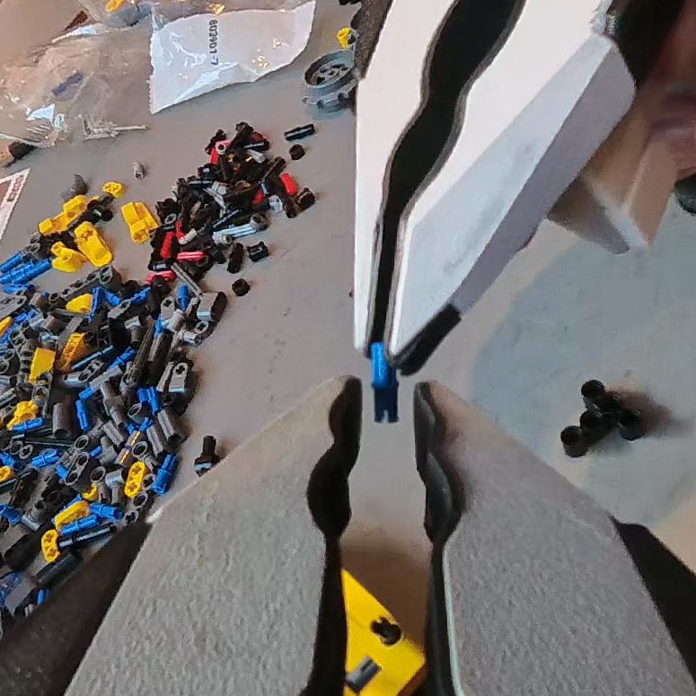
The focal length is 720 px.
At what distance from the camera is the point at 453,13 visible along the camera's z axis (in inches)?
6.20

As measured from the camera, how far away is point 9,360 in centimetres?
37.7

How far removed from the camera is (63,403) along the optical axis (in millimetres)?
341

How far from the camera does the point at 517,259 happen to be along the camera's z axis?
28.7cm

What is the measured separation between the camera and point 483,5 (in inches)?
6.33

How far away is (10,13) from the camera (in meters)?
0.73

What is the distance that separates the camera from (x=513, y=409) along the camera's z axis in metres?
0.25

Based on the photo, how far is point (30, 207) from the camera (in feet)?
1.59
